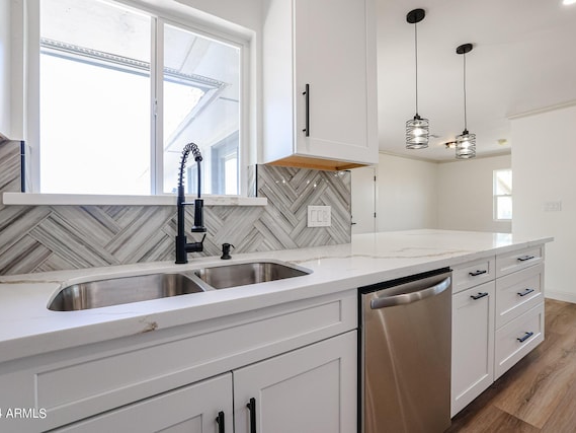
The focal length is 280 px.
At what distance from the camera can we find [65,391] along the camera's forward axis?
0.57 metres

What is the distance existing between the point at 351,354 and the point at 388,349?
0.17 meters

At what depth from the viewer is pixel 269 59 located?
58.1 inches

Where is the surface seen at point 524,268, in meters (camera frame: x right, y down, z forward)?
(1.54, 0.34, 1.79)

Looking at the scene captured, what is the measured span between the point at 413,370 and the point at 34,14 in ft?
6.74

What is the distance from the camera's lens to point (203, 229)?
1.19 meters

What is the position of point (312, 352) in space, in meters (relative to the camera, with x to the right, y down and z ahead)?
(0.08, 0.42, 0.87)

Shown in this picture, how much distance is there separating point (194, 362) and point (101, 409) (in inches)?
7.5

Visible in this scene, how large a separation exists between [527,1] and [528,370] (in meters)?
2.43

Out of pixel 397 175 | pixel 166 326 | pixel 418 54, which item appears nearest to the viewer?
pixel 166 326

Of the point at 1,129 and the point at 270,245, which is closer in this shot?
the point at 1,129

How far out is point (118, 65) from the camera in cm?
136

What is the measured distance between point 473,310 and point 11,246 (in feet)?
6.57

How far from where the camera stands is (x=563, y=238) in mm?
3328

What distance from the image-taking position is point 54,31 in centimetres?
123

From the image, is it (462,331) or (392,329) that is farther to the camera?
(462,331)

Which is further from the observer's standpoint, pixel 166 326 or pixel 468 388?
pixel 468 388

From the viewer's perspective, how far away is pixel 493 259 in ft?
5.00

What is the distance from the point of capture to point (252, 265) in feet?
4.27

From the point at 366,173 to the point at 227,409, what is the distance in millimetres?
5677

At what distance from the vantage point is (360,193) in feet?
19.2

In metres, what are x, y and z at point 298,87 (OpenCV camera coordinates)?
(0.05, -0.58, 1.27)

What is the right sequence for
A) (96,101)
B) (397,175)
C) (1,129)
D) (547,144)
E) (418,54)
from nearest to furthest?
1. (1,129)
2. (96,101)
3. (418,54)
4. (547,144)
5. (397,175)
